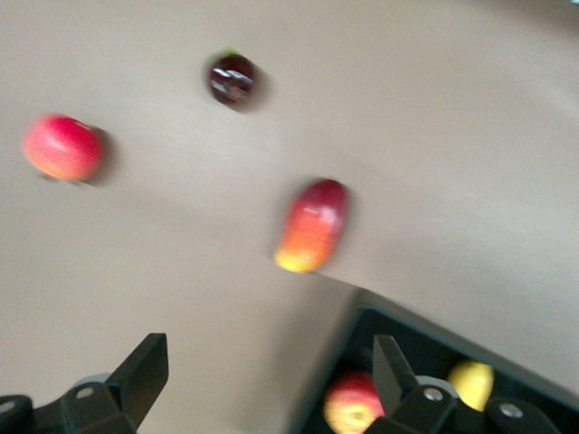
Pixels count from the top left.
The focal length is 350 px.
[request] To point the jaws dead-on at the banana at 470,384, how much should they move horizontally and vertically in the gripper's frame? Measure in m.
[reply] It's 0.220 m right and 0.152 m down in the gripper's frame.
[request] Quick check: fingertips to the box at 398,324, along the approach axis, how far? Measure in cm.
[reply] 27.7 cm in the pointing direction.
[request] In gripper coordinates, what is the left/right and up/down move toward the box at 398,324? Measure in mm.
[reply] To center the box at 398,324 on the tool axis, the gripper moves 146 mm right and 95 mm down.
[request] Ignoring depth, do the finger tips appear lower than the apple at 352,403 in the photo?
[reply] No.
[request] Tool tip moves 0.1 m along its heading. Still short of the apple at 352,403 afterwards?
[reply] Yes.
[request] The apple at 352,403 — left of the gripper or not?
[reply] No.
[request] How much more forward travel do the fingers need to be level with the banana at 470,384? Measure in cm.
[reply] Around 23.2 cm to go.
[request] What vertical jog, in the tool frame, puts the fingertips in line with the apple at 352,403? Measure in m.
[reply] The up/down move of the end effector in its own frame that lines it up with the apple at 352,403 is 0.168 m down.
